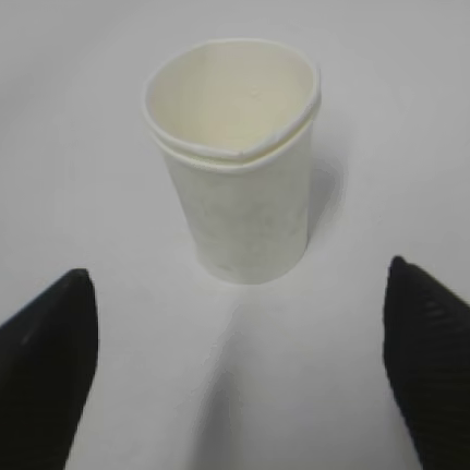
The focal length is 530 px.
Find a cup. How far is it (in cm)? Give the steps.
Position in the image: (232, 105)
Edges: (215, 275), (237, 39)
Span in the image = √((237 - 215)² + (275 - 39)²) = 237 px
Actual span ≈ 10.4 cm
Depth = focal length × actual span / span in the image = 530 × 10.4 / 237 = 23.3 cm
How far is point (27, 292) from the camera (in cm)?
25.2
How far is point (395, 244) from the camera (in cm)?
24.9
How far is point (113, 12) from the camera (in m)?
0.474
